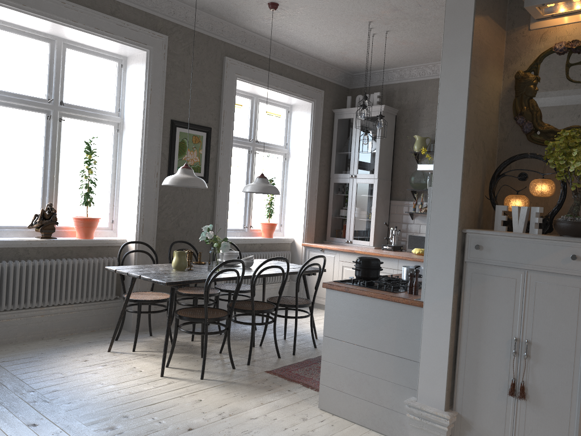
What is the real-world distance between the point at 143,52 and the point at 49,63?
2.80 ft

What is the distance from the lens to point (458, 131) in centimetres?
274

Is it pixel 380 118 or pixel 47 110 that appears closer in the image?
pixel 47 110

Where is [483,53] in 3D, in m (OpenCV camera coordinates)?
(0.96, -0.92, 2.81)

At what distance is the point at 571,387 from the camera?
94.0 inches

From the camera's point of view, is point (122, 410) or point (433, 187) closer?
point (433, 187)

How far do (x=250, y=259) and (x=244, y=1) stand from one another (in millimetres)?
2500

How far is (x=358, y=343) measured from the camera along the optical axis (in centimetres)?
319

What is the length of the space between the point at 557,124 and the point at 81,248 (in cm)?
416

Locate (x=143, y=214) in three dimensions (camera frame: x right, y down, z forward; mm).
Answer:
(-1677, -37, 4988)

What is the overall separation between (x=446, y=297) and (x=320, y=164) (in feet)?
14.9

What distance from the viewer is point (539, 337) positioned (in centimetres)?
249

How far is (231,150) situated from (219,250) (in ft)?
5.86

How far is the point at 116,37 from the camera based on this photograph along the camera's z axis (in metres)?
4.66

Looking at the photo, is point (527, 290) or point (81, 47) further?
point (81, 47)

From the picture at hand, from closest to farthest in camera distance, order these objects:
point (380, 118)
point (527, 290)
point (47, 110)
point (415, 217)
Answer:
point (527, 290) → point (47, 110) → point (380, 118) → point (415, 217)

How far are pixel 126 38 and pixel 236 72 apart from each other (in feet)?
4.50

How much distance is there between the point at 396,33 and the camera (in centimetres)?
547

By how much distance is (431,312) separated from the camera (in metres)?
2.81

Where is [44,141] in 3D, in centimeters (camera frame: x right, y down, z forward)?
(-247, -71, 464)

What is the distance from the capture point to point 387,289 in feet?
10.6

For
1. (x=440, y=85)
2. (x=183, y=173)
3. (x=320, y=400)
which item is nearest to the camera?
(x=440, y=85)

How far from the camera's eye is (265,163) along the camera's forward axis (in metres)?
11.7
